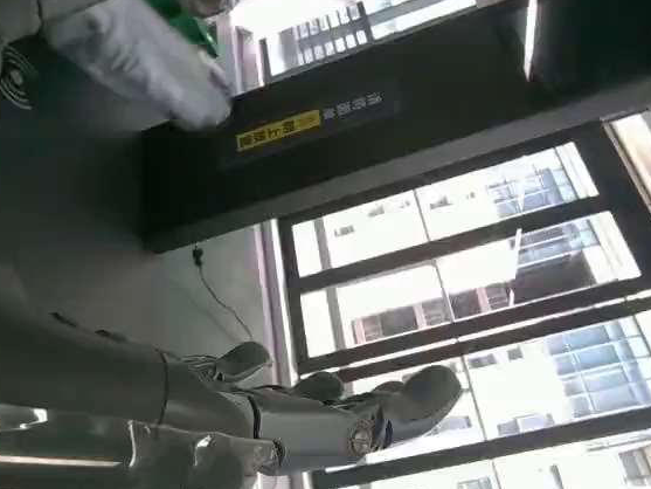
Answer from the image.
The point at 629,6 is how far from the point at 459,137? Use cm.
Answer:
About 19.9 cm
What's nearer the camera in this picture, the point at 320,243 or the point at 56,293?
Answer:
The point at 56,293
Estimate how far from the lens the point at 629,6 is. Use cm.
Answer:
About 46.9 cm
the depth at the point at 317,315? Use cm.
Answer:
About 357.8 cm
